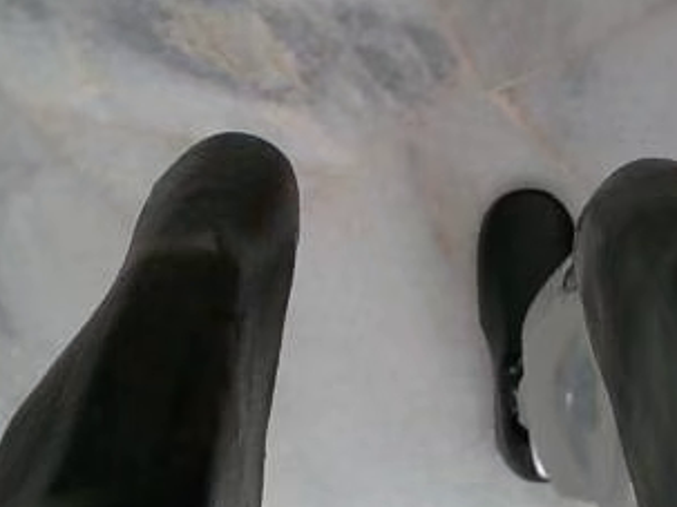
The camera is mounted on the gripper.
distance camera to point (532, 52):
63.2 cm
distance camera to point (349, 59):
65.1 cm
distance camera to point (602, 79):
62.7 cm
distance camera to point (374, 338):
66.6 cm
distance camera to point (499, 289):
61.8 cm
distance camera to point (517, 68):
63.5 cm
